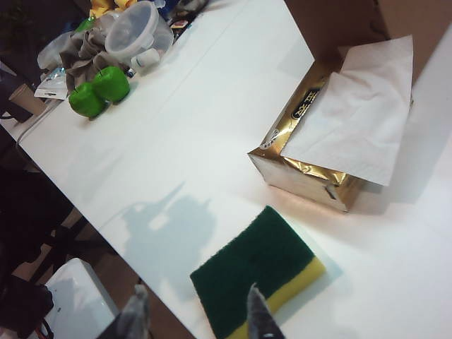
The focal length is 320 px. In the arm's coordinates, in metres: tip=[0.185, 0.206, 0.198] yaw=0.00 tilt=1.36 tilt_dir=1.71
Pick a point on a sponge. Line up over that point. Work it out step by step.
Sponge: pixel (254, 279)
Spot straight below the gripper: below the image
Gap right in the image ≈ -0.059 m
Gap up in the image ≈ 0.079 m
Image right, in the arm's axes = (cos(yaw), sin(yaw)) = (cos(0.00), sin(0.00)) = (1.000, 0.000)
Image up, in the arm's axes = (-sin(yaw), cos(yaw)) = (0.000, 1.000)
Move = gap right × image right + gap up × image up = -0.059 × (1.000, 0.000) + 0.079 × (0.000, 1.000) = (-0.059, 0.079) m
New position = tip + move = (0.185, 0.206) + (-0.059, 0.079) = (0.126, 0.285) m
Distance to move = √((-0.059)² + 0.079²) = 0.099 m
Lined up to begin with (within 0.02 m)? 0.099 ≥ 0.02, so no
